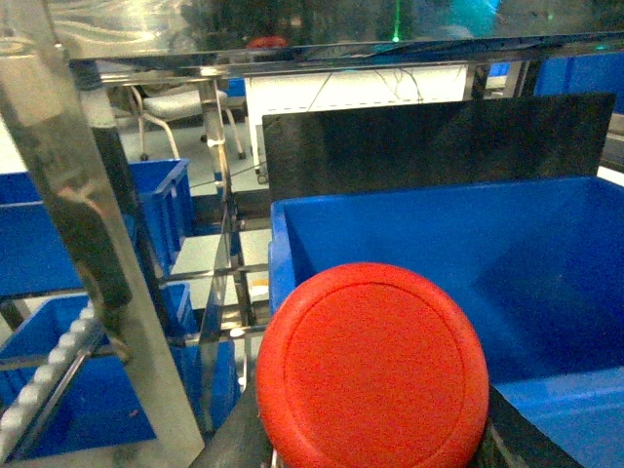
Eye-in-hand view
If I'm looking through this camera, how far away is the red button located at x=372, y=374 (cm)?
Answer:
6.5 centimetres
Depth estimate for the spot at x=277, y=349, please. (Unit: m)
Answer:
0.066 metres
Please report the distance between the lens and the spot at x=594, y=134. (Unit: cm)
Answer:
54.5 centimetres
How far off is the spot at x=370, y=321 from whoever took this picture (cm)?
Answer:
6.8 centimetres
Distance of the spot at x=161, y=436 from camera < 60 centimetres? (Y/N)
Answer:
Y
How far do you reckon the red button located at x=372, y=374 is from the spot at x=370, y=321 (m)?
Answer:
0.009 metres
